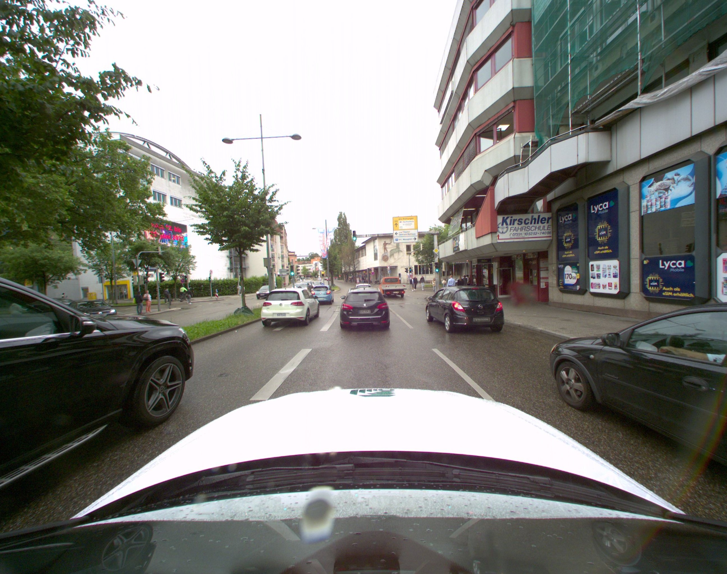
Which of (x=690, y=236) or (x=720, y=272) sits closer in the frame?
(x=720, y=272)

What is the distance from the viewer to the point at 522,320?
32.9ft

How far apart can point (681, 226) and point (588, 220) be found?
3301 millimetres

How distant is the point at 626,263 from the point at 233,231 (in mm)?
15262

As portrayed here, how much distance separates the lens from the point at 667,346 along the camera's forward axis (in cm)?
242

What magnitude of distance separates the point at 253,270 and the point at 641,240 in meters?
76.7

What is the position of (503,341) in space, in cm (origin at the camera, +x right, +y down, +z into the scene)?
(355, 146, 713)

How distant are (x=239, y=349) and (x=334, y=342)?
239cm

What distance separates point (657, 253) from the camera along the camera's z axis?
7920 mm

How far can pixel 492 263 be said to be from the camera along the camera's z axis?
21.5 m

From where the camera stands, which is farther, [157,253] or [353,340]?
[157,253]

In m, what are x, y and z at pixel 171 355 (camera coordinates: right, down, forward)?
(-2.44, 0.86, 3.37)

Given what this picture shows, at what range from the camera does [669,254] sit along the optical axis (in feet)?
24.8

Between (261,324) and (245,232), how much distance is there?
3.92m

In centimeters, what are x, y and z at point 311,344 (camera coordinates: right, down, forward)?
(-150, 153, 718)

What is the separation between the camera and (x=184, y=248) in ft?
124

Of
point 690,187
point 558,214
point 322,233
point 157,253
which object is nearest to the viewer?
point 690,187

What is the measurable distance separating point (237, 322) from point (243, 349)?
435 centimetres

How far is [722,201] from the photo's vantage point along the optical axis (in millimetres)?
6490

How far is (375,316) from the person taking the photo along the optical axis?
29.4 feet

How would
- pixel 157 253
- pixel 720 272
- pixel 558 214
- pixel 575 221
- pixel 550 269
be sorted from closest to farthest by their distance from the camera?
1. pixel 720 272
2. pixel 575 221
3. pixel 558 214
4. pixel 550 269
5. pixel 157 253

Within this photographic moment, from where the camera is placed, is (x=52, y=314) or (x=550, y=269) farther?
(x=550, y=269)

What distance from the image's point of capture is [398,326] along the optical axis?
991 centimetres
